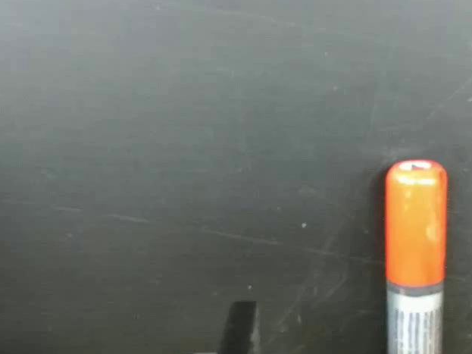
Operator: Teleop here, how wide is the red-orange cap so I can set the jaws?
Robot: 18 millimeters
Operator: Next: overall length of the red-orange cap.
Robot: 38 millimeters
